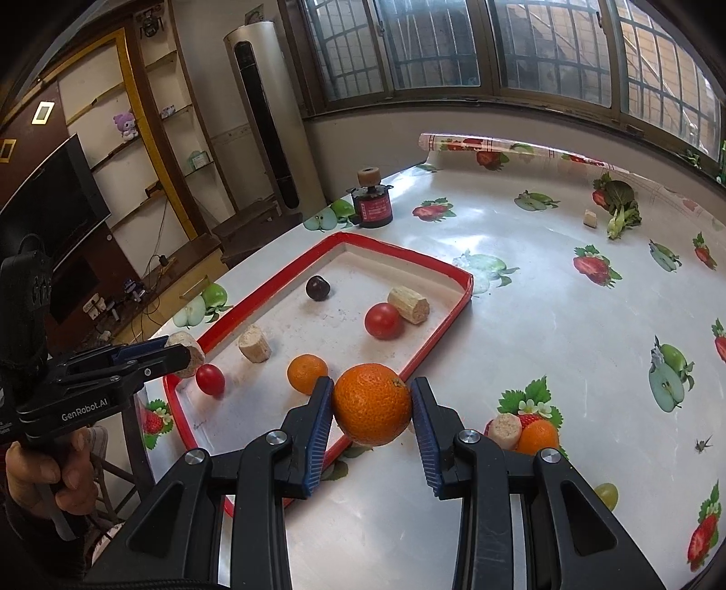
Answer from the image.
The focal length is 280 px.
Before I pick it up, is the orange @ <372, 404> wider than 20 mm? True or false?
True

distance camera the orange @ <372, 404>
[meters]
0.102

